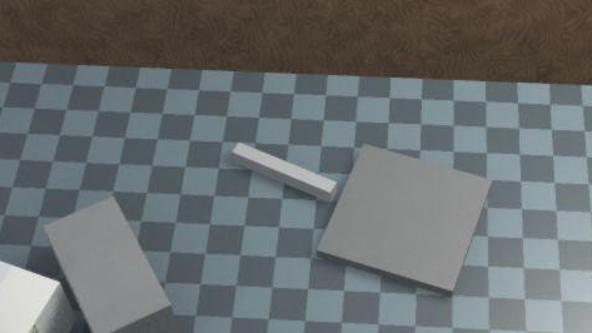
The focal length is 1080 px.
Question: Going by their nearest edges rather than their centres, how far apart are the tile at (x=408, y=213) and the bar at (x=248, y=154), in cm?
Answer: 0.5 cm

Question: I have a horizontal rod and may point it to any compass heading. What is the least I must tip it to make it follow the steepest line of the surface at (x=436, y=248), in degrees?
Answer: 0 deg

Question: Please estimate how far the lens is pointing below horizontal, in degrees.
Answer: 53 deg

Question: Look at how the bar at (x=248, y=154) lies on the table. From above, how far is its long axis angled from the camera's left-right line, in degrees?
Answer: 29 deg

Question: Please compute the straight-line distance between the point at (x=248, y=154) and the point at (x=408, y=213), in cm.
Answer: 11.1 cm

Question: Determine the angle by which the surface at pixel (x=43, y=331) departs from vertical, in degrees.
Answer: 0 deg

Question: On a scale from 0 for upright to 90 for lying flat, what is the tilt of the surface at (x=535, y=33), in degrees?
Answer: 0 deg

